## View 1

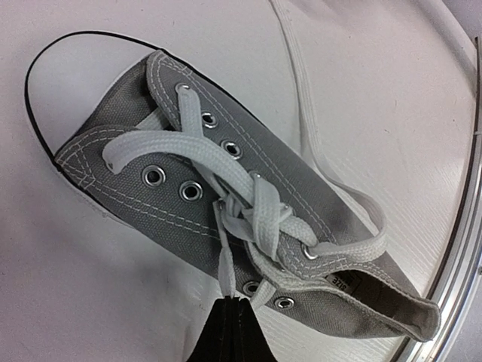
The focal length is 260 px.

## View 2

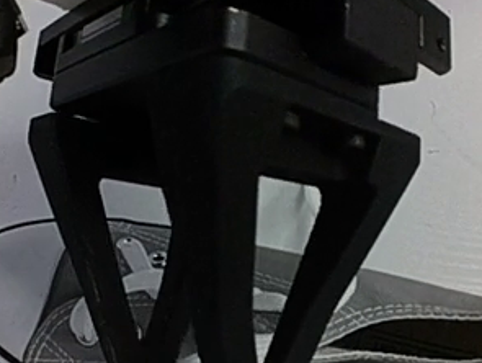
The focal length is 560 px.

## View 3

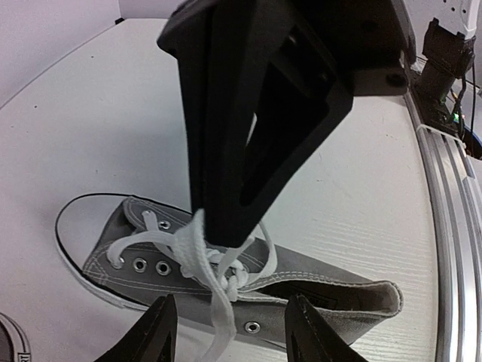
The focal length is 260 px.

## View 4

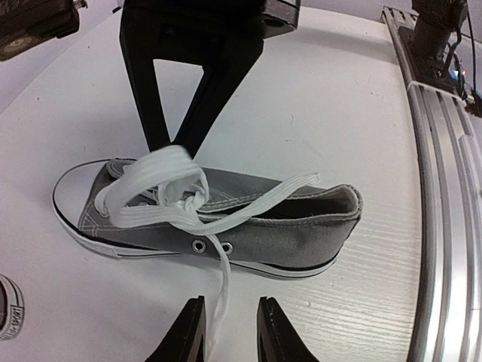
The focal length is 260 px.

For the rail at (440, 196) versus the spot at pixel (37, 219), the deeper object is the spot at pixel (37, 219).
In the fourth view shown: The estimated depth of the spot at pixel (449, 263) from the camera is 6.2 inches.
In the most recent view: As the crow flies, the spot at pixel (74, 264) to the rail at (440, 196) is 13.9 inches.
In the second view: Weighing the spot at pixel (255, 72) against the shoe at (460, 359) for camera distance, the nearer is the spot at pixel (255, 72).
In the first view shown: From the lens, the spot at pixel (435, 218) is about 7.8 inches away.
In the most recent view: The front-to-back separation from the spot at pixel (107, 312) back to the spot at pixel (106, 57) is 9.3 inches.
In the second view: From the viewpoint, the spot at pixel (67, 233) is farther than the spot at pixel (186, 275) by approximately 1.5 inches.
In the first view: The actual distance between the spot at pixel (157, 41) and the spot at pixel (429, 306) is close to 8.8 inches.
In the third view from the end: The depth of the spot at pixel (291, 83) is 3.8 inches.
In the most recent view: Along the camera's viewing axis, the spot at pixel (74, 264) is 7.7 inches out.
